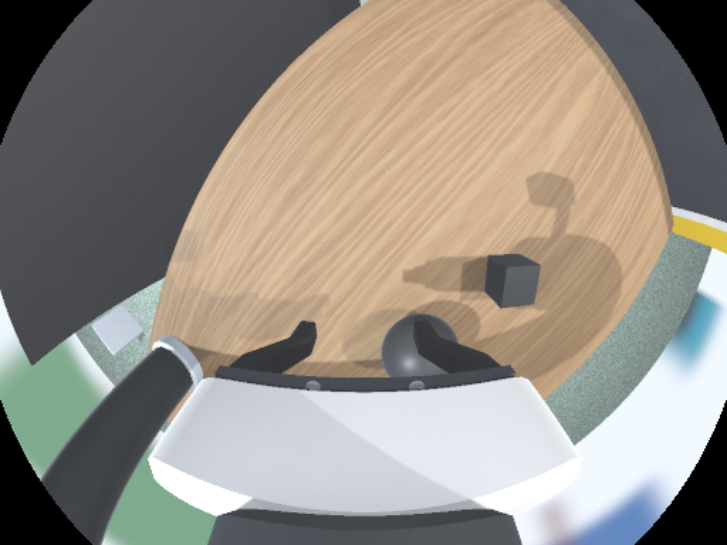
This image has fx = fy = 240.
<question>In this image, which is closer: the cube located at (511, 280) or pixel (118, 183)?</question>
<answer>The cube located at (511, 280)</answer>
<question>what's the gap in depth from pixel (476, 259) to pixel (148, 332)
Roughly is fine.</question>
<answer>128 cm</answer>
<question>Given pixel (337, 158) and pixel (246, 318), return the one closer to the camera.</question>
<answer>Pixel (337, 158)</answer>
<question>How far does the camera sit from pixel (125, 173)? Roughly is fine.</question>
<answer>26 cm</answer>
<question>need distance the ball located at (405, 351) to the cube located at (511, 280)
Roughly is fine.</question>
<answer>10 cm</answer>
